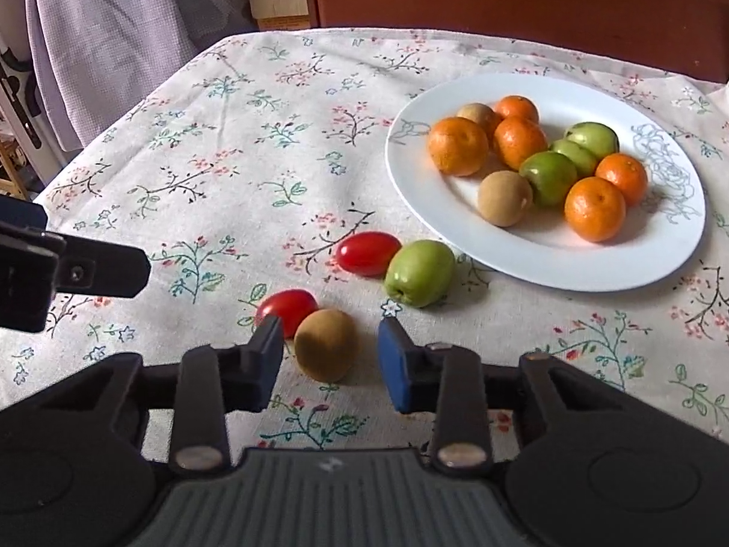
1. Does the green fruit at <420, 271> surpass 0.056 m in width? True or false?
False
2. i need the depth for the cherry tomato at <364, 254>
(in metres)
Its depth is about 0.203 m.
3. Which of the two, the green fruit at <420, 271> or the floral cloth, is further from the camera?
I think the floral cloth.
